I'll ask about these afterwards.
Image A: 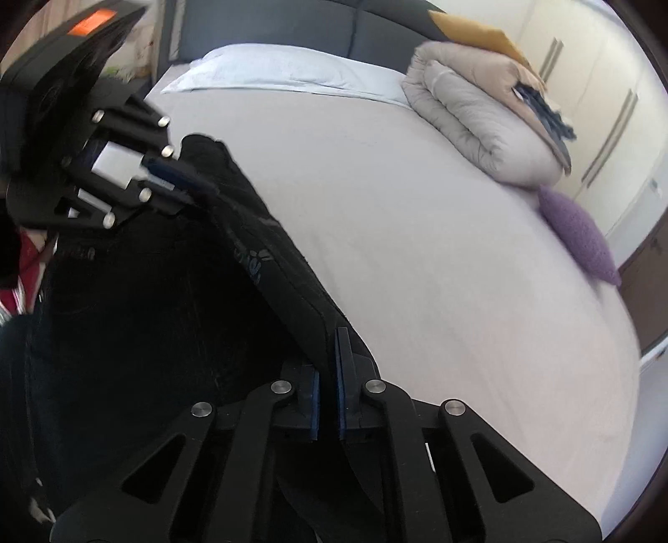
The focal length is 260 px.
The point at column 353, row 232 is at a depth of 35 centimeters.
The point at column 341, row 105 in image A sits 69 centimeters from the camera.
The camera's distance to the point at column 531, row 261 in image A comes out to 44 centimeters.
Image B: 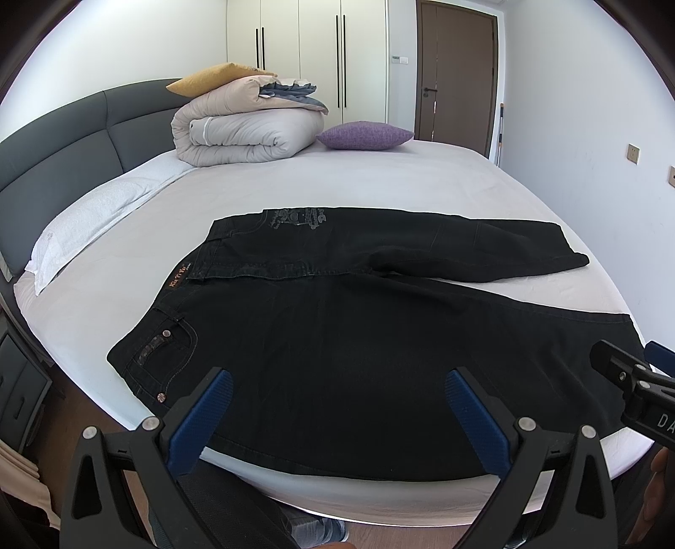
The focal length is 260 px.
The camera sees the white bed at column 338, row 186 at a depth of 65 centimeters.
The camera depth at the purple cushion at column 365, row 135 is 98 centimeters.
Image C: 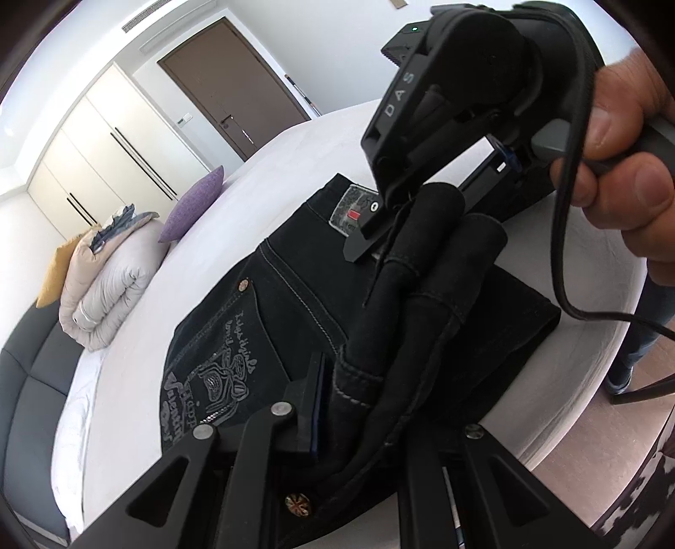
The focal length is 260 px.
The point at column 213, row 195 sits 98 centimeters from the camera.
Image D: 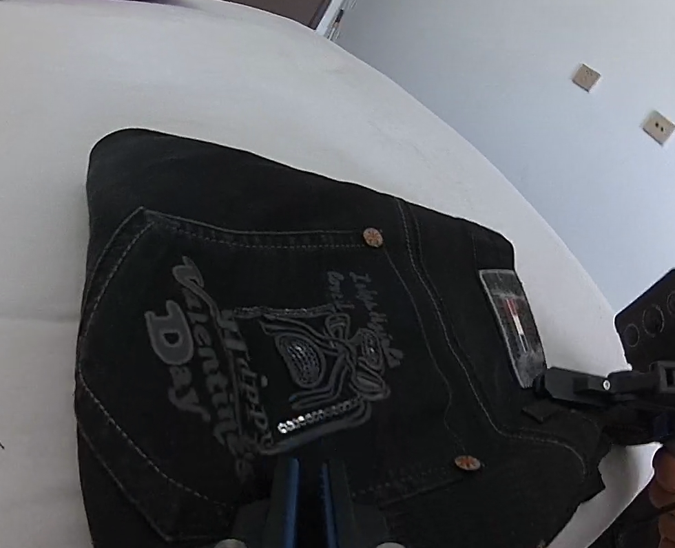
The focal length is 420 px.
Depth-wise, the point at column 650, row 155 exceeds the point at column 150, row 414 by 96 centimeters.
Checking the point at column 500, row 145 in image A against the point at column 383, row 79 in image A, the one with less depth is the point at column 500, row 145 in image A.
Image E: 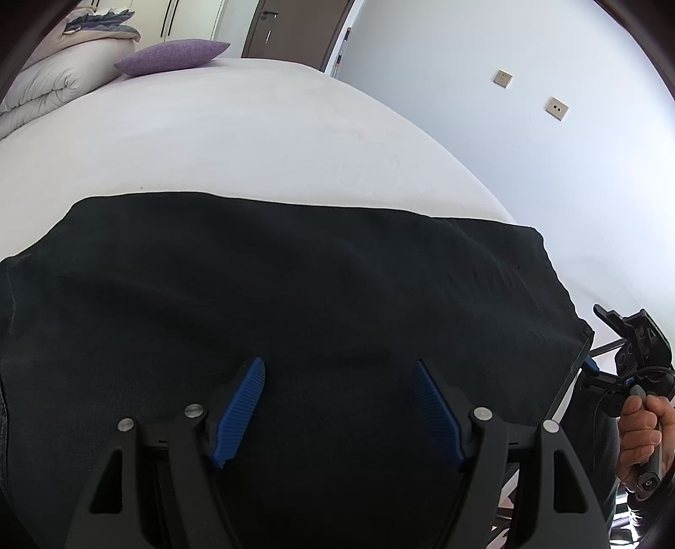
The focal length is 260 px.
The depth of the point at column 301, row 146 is 27 centimeters.
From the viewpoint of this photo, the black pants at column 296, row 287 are 15 centimeters away.
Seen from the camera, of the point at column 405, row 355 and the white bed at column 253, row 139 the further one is the white bed at column 253, row 139.
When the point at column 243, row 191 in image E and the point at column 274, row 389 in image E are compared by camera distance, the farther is the point at column 243, row 191 in image E.
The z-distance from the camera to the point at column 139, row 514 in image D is 9 centimeters.
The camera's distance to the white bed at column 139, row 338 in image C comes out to 50 centimeters.
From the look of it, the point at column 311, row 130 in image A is 51 centimeters from the camera.
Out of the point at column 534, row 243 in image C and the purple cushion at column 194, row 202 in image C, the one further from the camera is the purple cushion at column 194, row 202 in image C.
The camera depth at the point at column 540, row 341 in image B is 23 centimeters.
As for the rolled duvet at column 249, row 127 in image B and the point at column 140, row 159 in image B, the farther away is the point at column 140, row 159 in image B.
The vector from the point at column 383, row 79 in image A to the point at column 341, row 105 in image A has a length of 50 centimeters.
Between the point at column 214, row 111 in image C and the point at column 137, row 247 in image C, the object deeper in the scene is the point at column 214, row 111 in image C.
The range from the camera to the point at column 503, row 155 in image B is 227 centimeters.
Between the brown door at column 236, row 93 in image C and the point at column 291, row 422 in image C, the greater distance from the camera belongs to the brown door at column 236, row 93 in image C.
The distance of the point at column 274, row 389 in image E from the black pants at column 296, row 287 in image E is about 6 centimeters.
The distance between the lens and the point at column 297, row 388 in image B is 22 centimeters.
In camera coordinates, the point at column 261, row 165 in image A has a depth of 39 centimeters.
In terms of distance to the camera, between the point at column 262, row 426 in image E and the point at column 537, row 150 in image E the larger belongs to the point at column 537, row 150 in image E.
